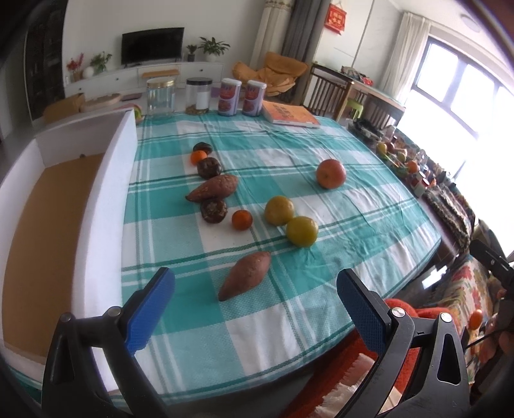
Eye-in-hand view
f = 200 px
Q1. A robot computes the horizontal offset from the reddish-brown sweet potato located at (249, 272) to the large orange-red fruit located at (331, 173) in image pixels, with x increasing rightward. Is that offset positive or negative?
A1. positive

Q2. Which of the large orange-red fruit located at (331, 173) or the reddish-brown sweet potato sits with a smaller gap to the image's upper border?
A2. the large orange-red fruit

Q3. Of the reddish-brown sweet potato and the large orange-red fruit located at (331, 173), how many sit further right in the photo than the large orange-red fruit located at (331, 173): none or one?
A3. none

